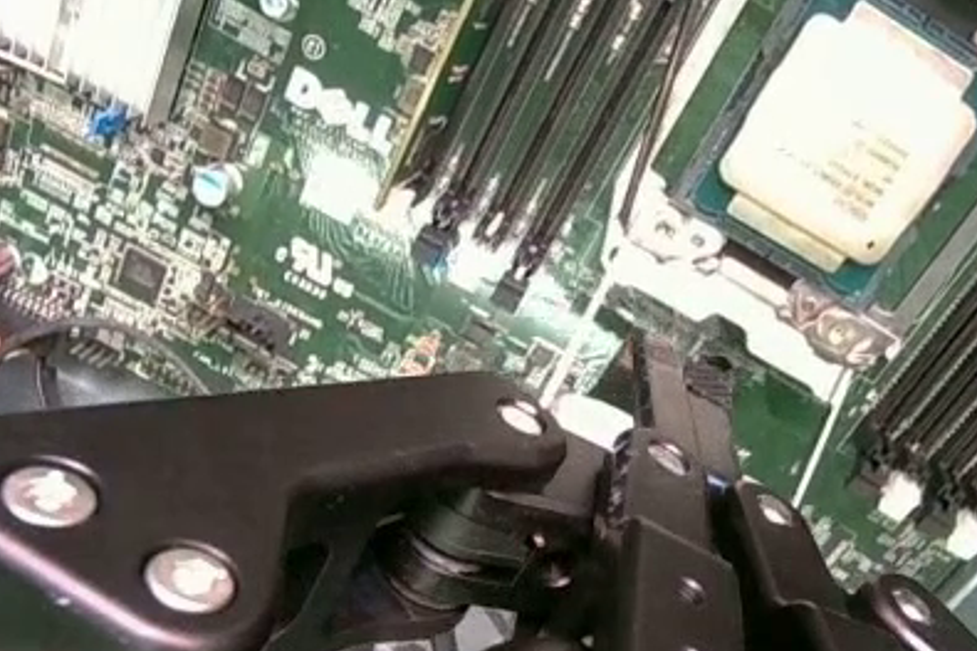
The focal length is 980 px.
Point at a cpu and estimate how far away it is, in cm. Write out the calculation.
Location: (866, 132)
Endpoints: (780, 244), (916, 37)
Span in the image = √((916 - 780)² + (244 - 37)²) = 248 px
True span ≈ 4.9 cm
Depth = focal length × true span / span in the image = 980 × 4.9 / 248 = 19.4 cm
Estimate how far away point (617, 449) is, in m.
0.126
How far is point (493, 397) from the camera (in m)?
0.116
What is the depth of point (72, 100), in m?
0.227
